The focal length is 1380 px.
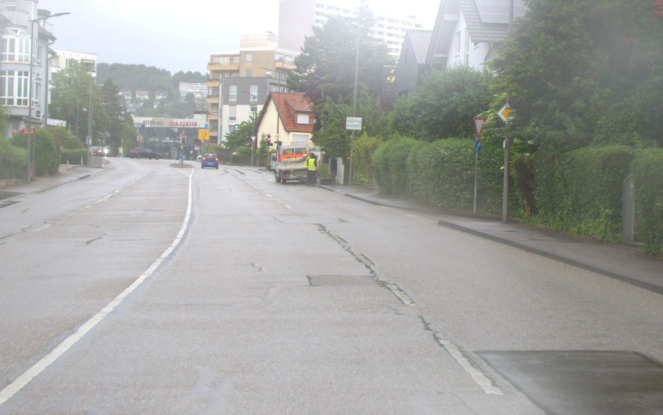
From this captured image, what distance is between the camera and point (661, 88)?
27956 mm

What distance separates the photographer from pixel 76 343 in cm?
1185

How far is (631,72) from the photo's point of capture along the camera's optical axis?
31.1 metres

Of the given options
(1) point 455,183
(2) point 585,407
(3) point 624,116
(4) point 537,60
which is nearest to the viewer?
(2) point 585,407

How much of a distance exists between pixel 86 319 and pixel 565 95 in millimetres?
19938

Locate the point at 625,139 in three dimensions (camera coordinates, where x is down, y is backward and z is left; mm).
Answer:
(-1347, -27623, -5883)

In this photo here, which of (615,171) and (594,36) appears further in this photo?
(594,36)

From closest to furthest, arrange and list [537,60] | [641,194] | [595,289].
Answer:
[595,289], [641,194], [537,60]

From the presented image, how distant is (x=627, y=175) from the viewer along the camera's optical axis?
25.9 meters

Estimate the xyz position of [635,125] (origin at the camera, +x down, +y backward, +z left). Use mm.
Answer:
(-1628, -27702, -6090)

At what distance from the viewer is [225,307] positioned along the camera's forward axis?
48.9 feet

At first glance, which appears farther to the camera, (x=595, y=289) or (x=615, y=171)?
(x=615, y=171)

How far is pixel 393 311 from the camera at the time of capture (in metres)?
14.8

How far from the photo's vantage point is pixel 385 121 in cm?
7774

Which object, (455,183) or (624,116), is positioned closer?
(624,116)

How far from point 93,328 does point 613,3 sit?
64.4 ft

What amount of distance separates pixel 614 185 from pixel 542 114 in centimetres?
646

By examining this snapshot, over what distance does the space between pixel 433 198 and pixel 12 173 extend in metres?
21.4

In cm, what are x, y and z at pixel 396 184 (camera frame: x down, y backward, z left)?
(-97, -5799, -272)

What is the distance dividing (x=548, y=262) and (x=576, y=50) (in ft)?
31.5

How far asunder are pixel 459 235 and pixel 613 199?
4161 mm

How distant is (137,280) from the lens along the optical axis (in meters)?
18.1

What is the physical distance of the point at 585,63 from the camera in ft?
99.8
